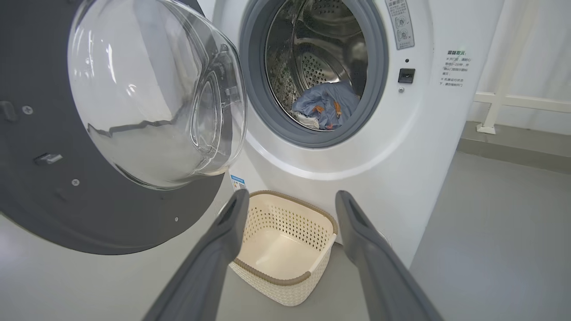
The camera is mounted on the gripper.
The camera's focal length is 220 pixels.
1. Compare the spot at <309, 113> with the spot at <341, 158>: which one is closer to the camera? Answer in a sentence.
Between the spot at <309, 113> and the spot at <341, 158>, the lens is nearest to the spot at <341, 158>.
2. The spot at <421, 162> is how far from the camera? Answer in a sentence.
The depth of the spot at <421, 162> is 13.7 inches.
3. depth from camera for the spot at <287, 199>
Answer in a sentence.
Measured from the camera, the spot at <287, 199> is 22.6 inches away.
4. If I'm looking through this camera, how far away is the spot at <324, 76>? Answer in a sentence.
The scene depth at the spot at <324, 76> is 27.0 inches.
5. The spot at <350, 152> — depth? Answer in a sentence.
The depth of the spot at <350, 152> is 17.0 inches.
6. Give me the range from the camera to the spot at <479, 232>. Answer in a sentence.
The spot at <479, 232> appears at a camera distance of 22.2 inches.
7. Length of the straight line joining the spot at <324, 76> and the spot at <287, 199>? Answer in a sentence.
From the spot at <324, 76> to the spot at <287, 199> it is 15.7 inches.
